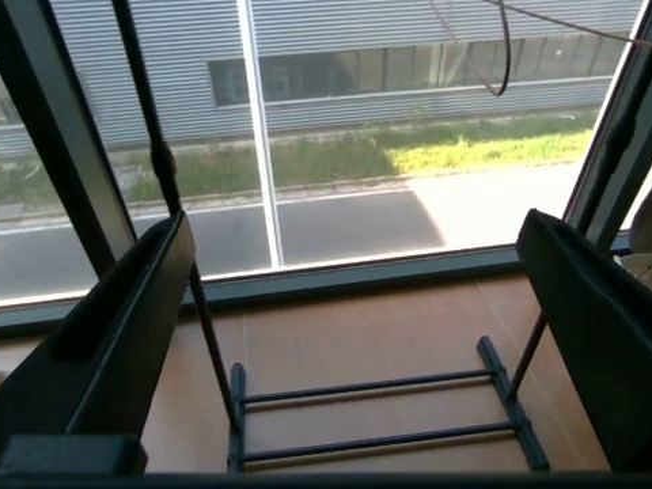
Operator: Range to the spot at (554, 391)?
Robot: 1.20 m
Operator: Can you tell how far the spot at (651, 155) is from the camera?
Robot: 1.23 m
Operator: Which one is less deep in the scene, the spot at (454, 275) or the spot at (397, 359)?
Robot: the spot at (397, 359)
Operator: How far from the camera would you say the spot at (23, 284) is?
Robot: 1.45 m
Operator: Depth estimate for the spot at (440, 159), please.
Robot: 1.36 m
